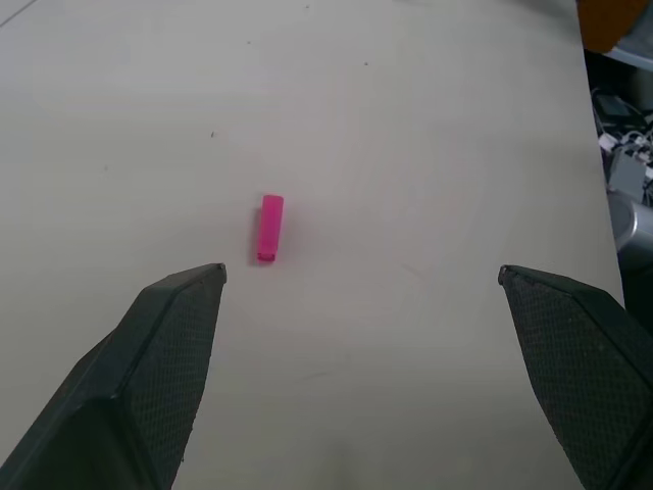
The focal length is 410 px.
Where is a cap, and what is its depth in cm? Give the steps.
Location: (271, 227)
Edge pixels: (264, 264), (273, 195)
Size in pixels = √((273 - 264)² + (264 - 195)²) = 70 px
Actual size ≈ 3.2 cm
Depth = focal length × actual size / size in pixels = 410 × 3.2 / 70 = 18.7 cm
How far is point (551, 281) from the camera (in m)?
0.084
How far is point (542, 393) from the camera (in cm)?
8.3
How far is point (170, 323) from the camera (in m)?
0.069
